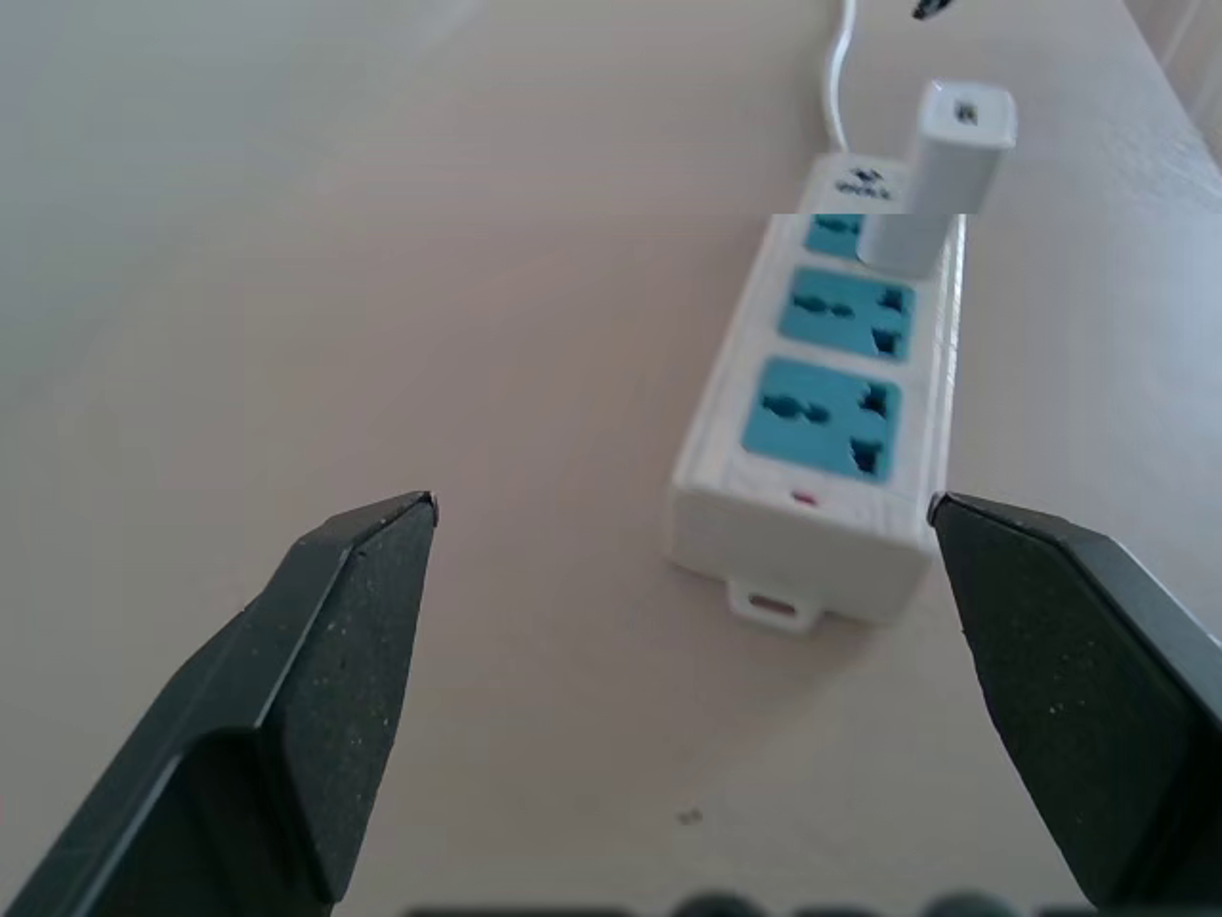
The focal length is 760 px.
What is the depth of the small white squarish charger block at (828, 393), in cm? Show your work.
True size ≈ 5.5 cm
Edges: (710, 378), (950, 410)
Size in pixels = √((950 − 710)² + (410 − 378)²) = 242 px
Distance from the camera = focal length × true size ÷ size in pixels = 760 × 5.5 ÷ 242 = 17.3 cm
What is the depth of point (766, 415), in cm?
17.0
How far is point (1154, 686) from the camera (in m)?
0.06
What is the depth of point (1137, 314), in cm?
25.4
